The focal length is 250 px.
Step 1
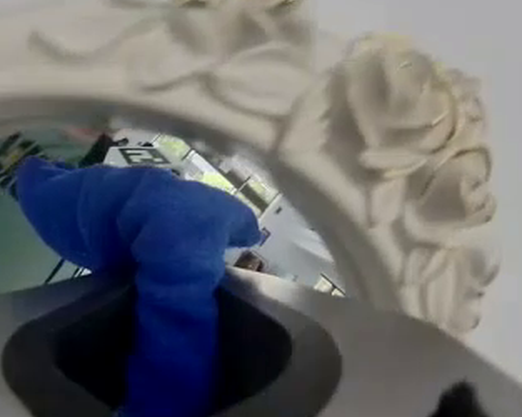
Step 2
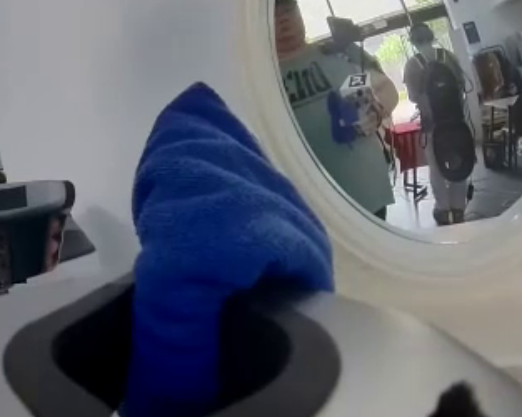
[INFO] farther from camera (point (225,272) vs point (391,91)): Point (391,91).
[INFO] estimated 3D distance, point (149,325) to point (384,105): 396 millimetres.
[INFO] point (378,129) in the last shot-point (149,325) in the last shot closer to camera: Point (149,325) in the last shot.
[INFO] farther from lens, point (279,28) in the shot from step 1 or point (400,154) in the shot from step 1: Point (400,154) in the shot from step 1.
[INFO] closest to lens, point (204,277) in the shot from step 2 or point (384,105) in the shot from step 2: Point (204,277) in the shot from step 2.
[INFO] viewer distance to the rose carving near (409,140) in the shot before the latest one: 93 millimetres.
